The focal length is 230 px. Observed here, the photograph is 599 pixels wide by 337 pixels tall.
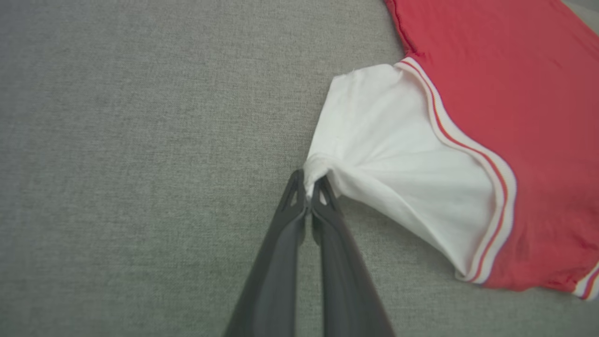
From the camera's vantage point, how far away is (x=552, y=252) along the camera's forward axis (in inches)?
5.07

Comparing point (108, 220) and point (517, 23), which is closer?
point (108, 220)

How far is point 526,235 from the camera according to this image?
0.128 m

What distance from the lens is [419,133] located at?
14.2 cm

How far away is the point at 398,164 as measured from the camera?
129 mm

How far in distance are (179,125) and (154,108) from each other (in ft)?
0.061

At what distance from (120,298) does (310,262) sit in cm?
8.9

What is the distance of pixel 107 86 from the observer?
13.0 cm

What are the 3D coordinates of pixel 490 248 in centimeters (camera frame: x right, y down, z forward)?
(10.6, 5.0, 12.5)

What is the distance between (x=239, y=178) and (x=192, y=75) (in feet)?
0.244

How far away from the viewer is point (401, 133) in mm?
139

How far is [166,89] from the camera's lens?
135 millimetres

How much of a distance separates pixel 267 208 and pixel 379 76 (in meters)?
0.113

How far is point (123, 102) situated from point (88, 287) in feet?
0.315

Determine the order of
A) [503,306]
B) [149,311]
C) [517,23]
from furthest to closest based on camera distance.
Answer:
[517,23]
[503,306]
[149,311]

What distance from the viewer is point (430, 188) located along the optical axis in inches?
4.88

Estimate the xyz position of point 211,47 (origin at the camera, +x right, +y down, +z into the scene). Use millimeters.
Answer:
(-60, -76, 153)

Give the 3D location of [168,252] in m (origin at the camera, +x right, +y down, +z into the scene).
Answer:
(-0.063, 0.044, 0.106)

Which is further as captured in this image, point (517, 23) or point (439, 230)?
point (517, 23)

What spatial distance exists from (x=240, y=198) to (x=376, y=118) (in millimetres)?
93

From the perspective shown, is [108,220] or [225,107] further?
[225,107]

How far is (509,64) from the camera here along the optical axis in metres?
0.177

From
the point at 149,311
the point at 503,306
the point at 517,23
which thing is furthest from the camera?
the point at 517,23
